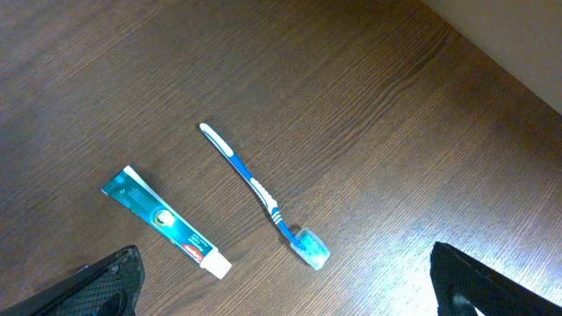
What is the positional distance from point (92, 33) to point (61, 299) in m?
0.37

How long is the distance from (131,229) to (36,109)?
0.17 meters

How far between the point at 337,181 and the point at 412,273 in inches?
4.62

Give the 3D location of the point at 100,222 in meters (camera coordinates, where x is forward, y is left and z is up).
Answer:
(0.280, 0.176, -0.065)

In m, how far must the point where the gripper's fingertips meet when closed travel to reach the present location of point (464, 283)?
0.05

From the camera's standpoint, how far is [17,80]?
1.027ft

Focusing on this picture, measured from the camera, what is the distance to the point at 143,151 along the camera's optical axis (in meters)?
0.30

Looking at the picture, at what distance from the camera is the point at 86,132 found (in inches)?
11.89

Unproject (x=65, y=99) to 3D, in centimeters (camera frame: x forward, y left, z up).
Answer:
(31.0, 23.4, 6.3)

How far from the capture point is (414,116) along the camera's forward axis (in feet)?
1.08

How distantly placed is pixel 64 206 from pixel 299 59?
29.6 centimetres

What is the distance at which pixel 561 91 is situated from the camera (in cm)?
32.7

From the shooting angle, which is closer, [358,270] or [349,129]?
[358,270]

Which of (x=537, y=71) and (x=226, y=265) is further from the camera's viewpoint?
(x=537, y=71)

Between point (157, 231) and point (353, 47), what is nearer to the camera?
point (157, 231)

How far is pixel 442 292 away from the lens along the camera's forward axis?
0.287ft

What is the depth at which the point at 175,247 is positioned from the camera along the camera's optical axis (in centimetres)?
27.8

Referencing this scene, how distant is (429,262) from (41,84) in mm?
458

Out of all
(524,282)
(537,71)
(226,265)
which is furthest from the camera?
(537,71)

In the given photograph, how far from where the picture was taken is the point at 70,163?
293mm

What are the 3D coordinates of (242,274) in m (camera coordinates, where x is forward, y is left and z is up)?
(0.275, 0.034, -0.114)

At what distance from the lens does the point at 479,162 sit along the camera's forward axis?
318 mm

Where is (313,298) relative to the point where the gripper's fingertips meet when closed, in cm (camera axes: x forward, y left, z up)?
(17.8, -3.4, -10.1)

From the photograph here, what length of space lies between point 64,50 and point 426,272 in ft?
1.52

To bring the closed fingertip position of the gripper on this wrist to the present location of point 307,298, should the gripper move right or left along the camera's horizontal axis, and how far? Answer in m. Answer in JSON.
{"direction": "right", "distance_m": 0.028}

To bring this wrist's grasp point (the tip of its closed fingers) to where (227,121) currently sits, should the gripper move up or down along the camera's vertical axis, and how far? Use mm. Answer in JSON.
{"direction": "up", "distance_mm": 74}

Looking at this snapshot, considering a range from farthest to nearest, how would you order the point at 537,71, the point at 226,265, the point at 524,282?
the point at 537,71, the point at 524,282, the point at 226,265
